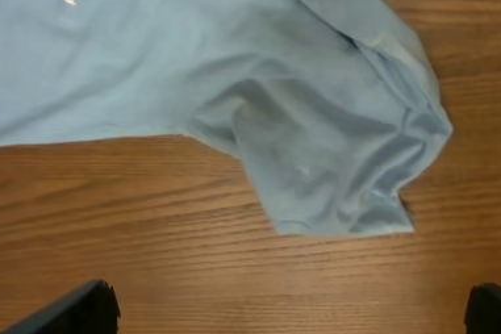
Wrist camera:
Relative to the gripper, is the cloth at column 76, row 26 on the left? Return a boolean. true
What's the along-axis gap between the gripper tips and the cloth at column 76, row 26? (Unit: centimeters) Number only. 23.2
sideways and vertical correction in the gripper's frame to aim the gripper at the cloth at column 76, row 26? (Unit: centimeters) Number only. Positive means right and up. (-15.1, 2.5)
